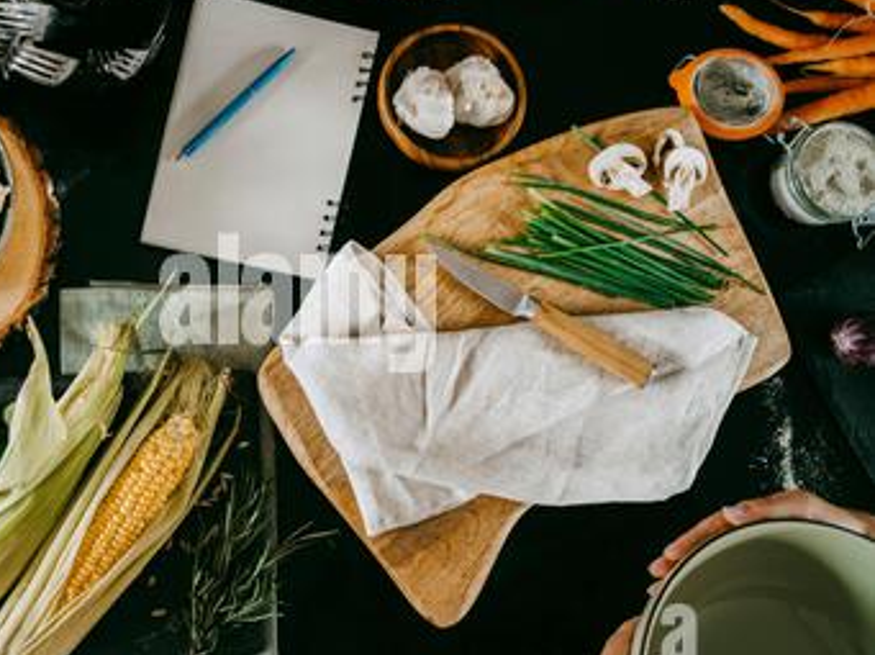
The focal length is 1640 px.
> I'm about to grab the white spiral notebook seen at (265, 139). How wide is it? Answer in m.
0.16 m
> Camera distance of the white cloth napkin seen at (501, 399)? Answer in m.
Around 1.38 m.
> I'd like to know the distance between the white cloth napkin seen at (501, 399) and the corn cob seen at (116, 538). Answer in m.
That's roughly 0.34 m.
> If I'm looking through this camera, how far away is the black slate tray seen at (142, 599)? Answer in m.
Somewhere near 1.40 m.
